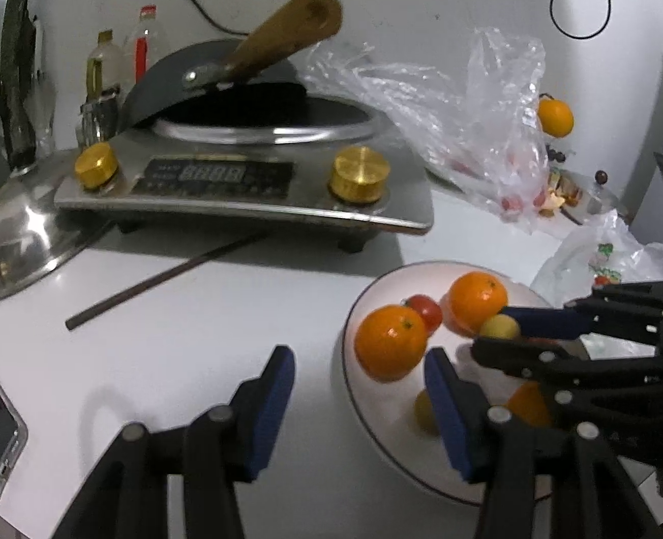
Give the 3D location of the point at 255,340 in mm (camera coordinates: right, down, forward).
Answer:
(-49, 46, 194)

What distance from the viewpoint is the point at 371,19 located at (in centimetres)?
46.9

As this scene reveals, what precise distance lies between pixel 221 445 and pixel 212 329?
0.449ft

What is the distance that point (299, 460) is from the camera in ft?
0.447

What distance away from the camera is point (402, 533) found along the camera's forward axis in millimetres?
107

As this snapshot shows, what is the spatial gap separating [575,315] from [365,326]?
0.393 feet

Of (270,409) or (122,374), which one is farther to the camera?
(122,374)

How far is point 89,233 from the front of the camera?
0.258 m

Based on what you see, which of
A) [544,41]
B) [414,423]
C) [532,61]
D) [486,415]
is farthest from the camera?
[544,41]

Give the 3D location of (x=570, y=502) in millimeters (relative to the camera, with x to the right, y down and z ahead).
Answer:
(51, 51, 38)

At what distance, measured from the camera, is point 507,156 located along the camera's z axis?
1.166ft

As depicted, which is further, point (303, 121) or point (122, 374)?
point (303, 121)

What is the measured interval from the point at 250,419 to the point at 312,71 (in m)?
0.398

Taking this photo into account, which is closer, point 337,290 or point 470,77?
point 337,290

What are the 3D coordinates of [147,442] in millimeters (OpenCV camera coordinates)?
(-52, 47, 65)

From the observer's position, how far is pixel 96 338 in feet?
0.565

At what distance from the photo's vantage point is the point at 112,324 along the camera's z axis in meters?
0.184

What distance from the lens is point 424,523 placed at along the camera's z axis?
11.0cm

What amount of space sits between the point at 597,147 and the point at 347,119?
0.860 m

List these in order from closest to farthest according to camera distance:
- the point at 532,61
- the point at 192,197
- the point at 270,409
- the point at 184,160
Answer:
the point at 270,409 → the point at 192,197 → the point at 184,160 → the point at 532,61

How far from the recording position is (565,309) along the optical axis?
138mm

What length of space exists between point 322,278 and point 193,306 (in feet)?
0.337

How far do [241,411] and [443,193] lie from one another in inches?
16.25
